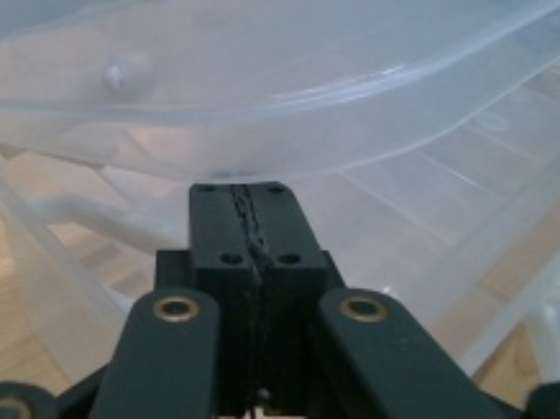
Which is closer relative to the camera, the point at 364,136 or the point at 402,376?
the point at 402,376

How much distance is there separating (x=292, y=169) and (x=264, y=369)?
56 millimetres

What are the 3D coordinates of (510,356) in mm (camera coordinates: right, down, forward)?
(110, 71, 298)

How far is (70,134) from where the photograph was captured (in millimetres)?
152

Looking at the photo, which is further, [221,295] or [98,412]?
[221,295]

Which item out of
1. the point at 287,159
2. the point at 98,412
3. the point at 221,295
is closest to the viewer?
the point at 98,412

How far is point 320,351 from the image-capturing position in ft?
0.25

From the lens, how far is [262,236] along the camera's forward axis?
0.298 ft

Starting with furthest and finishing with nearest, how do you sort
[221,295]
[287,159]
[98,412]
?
[287,159] > [221,295] > [98,412]

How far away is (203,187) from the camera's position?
116mm

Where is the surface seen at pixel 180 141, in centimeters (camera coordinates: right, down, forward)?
(-2.4, -1.6, 12.9)

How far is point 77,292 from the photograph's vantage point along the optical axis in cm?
17.3

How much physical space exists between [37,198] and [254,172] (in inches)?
4.64

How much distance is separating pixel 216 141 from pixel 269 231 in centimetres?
4.1

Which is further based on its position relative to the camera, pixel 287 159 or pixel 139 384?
pixel 287 159

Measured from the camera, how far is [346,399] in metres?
0.07

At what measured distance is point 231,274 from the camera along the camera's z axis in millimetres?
81

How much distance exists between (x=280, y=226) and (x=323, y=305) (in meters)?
0.02

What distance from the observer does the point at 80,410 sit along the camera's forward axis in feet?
0.21

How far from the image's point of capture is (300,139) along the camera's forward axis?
125 millimetres

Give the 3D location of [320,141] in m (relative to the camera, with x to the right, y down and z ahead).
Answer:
(0.008, -0.015, 0.126)

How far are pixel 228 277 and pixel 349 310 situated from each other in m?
0.02

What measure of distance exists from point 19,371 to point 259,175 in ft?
0.60
